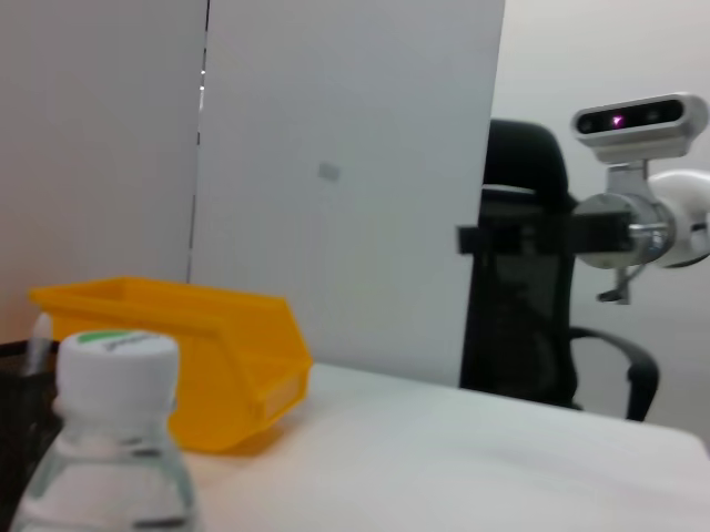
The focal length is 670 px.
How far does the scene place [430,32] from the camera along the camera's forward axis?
0.863 m

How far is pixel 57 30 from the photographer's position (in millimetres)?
640

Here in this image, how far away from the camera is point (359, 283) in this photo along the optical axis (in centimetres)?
91.0

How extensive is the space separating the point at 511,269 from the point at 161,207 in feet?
4.052

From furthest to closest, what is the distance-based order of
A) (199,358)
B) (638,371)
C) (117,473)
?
(638,371) > (199,358) > (117,473)

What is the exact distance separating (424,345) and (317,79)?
0.381m

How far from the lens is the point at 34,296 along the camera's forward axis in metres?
0.573

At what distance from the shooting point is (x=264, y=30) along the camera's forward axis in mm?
905

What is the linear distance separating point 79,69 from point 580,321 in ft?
7.083

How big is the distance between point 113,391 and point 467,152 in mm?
746

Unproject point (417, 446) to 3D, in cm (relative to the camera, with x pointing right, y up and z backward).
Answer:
(6.6, -16.6, -63.3)

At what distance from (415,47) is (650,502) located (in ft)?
1.937

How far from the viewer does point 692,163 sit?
2.307 metres

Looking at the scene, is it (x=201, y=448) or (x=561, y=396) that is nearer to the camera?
(x=201, y=448)

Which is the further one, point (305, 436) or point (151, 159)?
point (151, 159)

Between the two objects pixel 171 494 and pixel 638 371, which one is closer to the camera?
pixel 171 494

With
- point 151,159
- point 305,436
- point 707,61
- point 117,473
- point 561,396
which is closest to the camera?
point 117,473

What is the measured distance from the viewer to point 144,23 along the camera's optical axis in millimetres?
781

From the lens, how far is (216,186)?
94.0 centimetres

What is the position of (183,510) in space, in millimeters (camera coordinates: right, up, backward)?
(-48, -71, -200)

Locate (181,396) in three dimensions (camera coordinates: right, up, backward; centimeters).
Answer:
(-13.6, -10.5, -55.6)

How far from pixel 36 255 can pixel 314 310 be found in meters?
0.383

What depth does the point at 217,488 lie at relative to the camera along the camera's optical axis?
50.6 centimetres
